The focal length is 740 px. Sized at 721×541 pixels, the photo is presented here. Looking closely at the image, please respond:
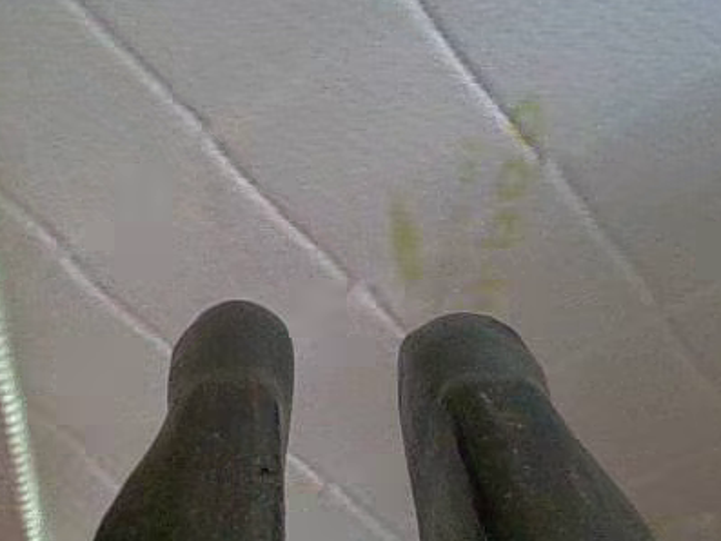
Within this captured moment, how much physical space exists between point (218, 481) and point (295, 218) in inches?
10.98

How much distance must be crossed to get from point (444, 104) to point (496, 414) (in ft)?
0.825

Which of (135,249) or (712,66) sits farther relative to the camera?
(135,249)

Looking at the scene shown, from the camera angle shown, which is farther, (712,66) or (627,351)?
(627,351)

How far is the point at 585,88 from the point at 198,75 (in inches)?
6.10

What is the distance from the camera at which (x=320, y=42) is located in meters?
0.294

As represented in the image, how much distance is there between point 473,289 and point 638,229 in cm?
7.7

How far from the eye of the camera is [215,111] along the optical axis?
12.19 inches

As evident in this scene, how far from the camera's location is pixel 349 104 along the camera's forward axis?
307 millimetres

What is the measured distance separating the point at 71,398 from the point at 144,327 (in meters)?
0.073

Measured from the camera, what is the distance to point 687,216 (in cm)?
33.6

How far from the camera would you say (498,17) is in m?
0.288

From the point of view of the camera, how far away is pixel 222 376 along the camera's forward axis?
7.8 centimetres

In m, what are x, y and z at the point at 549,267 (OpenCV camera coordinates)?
(0.087, -0.001, 0.352)

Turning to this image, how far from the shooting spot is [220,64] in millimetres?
298

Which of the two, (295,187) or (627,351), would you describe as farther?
(627,351)

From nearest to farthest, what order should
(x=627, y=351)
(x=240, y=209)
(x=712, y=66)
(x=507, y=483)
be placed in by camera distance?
(x=507, y=483) < (x=712, y=66) < (x=240, y=209) < (x=627, y=351)

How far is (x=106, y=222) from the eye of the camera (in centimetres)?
34.0

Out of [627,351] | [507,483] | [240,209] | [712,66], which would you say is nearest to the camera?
[507,483]

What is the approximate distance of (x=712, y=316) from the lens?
36.7 centimetres

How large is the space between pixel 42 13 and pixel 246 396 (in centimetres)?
26.6

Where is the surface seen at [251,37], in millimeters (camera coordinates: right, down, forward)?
(-43, -92, 292)

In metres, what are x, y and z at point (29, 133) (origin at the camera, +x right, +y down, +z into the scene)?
(-0.145, -0.060, 0.314)
